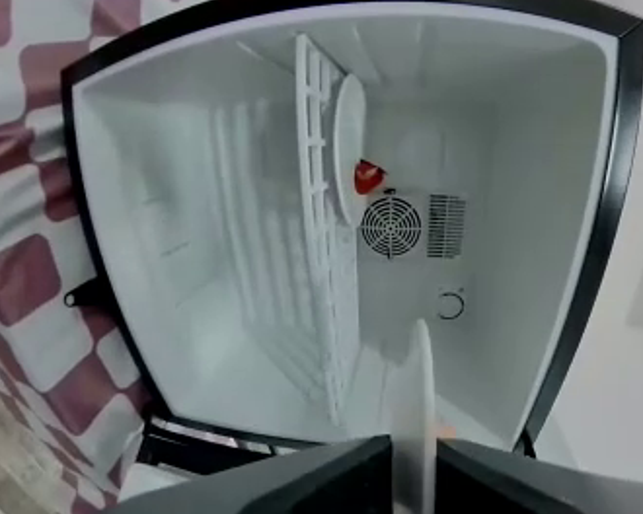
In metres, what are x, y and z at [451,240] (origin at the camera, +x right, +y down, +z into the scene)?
(0.171, -0.026, 0.369)

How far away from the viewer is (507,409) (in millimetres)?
231

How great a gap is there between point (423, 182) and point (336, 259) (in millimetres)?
164

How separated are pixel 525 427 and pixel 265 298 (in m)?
0.420

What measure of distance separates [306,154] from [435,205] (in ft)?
0.721

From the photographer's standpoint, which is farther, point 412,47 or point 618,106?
point 412,47

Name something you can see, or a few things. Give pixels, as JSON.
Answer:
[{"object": "checked cloth", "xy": [0, 55]}, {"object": "plate", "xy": [410, 448]}]

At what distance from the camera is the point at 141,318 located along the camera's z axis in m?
0.322

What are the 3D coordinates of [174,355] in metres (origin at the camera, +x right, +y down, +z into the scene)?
(-0.188, 0.116, 0.357)

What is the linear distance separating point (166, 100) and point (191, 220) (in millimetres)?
151

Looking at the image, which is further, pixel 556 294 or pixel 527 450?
pixel 527 450

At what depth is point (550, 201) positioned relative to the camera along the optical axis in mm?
182

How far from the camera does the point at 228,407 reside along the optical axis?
1.145ft

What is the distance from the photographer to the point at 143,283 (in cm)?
32.5

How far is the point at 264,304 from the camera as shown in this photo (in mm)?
506

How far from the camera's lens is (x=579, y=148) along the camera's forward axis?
0.142m

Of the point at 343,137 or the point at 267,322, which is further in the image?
the point at 267,322

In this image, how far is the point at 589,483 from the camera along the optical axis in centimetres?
3.9
